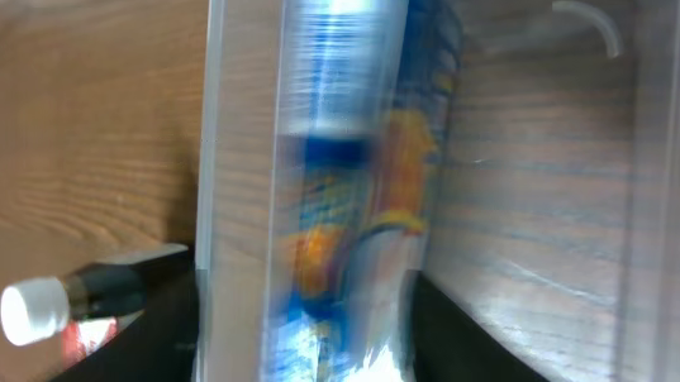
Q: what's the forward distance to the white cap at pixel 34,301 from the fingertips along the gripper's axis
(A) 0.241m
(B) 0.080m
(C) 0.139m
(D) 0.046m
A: B
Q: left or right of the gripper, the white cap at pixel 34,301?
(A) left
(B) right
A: A
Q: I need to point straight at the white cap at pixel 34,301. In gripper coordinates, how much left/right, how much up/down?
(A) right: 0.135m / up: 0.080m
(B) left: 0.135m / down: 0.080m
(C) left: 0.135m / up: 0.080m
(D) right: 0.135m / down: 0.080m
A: B
